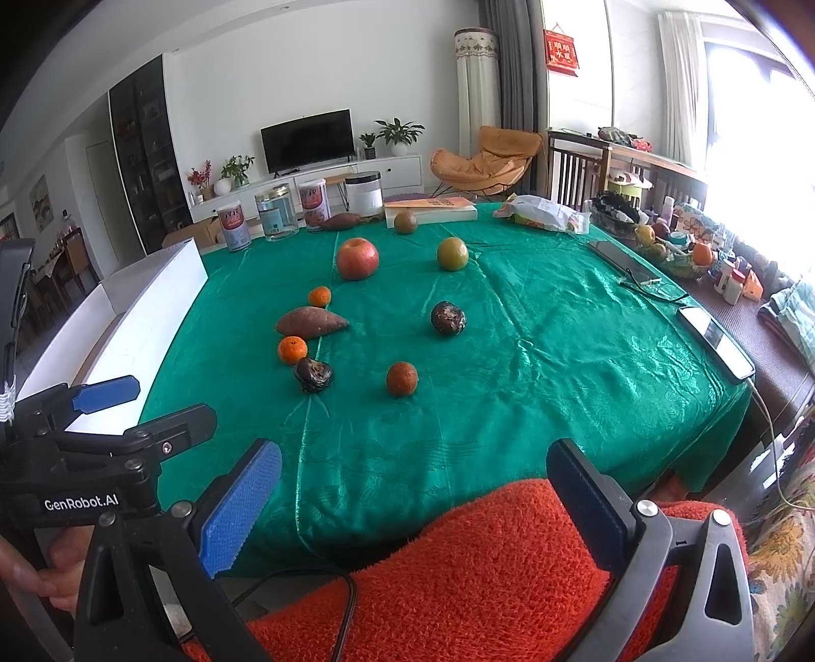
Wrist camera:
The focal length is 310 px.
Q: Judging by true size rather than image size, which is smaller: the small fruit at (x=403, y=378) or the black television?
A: the small fruit
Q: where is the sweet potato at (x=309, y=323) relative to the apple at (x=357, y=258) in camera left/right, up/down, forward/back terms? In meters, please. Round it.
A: 0.04 m to the left, 0.11 m down, 0.09 m back
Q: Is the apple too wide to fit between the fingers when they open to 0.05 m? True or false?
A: true
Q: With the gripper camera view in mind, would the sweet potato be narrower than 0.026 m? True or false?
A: false
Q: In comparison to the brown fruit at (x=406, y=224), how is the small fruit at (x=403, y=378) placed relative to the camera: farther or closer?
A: closer
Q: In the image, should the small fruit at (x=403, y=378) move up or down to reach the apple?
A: up
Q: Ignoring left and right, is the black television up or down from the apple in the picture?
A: up
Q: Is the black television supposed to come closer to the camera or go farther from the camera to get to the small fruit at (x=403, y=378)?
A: closer
